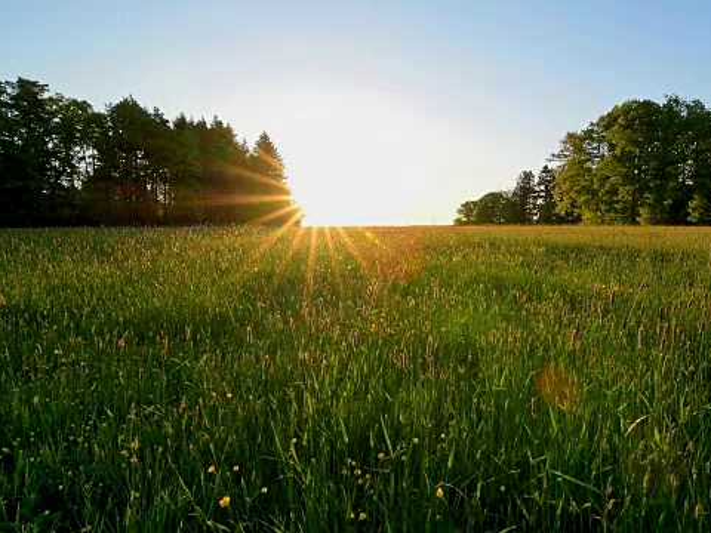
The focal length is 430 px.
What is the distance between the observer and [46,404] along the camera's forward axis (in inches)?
89.7

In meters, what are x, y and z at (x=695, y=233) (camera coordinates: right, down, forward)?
(13.64, -1.33, 15.84)

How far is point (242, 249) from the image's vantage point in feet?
31.4

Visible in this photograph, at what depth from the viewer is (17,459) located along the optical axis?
182 centimetres

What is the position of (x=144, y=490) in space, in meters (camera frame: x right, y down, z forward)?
(-0.71, 0.77, 1.56)

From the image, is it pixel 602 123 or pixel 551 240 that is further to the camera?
pixel 602 123

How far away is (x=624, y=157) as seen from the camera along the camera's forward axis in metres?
51.9

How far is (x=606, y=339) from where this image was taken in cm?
274

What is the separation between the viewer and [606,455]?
4.94ft

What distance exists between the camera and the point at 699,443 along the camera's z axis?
4.80 feet

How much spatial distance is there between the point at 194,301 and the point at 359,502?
3329 millimetres

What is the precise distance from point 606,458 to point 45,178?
54.0m

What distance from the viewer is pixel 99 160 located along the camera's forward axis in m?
47.9

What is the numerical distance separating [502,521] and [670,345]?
6.04 ft

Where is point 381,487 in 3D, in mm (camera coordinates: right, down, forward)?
(89, 713, 1381)

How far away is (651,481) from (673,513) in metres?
0.13

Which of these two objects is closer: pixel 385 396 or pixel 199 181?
pixel 385 396

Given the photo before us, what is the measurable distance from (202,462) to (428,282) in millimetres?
4164

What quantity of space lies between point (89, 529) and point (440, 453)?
1149 mm

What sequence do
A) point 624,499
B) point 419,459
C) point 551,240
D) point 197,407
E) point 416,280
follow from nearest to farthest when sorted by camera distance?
point 624,499, point 419,459, point 197,407, point 416,280, point 551,240

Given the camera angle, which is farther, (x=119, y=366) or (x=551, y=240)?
(x=551, y=240)

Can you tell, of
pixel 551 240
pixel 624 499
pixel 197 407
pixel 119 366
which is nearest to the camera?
pixel 624 499

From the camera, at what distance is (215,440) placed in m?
1.79
